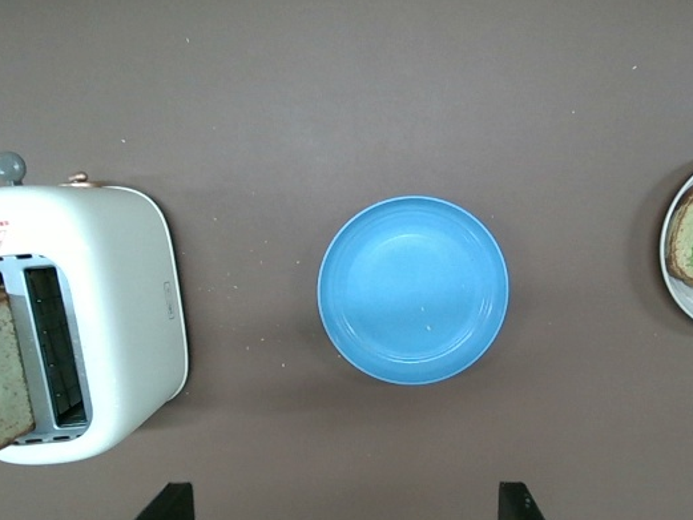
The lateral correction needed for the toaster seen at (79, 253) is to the left.
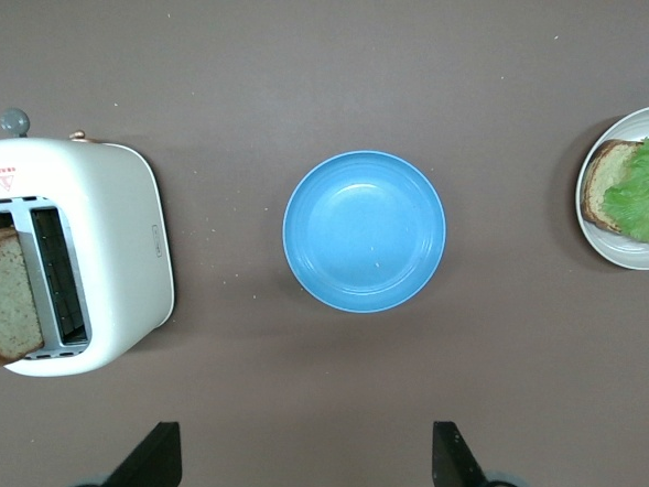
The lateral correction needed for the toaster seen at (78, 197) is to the left.
